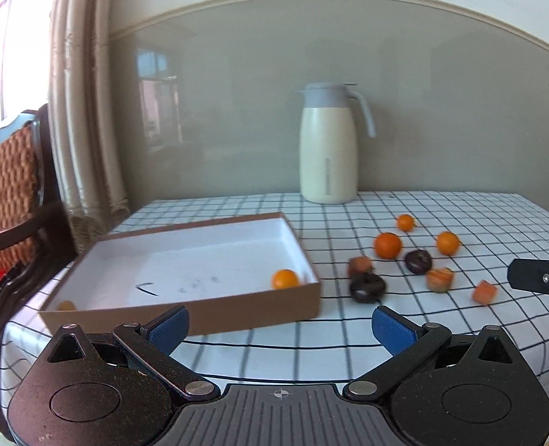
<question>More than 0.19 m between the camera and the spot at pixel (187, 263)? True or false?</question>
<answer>True.</answer>
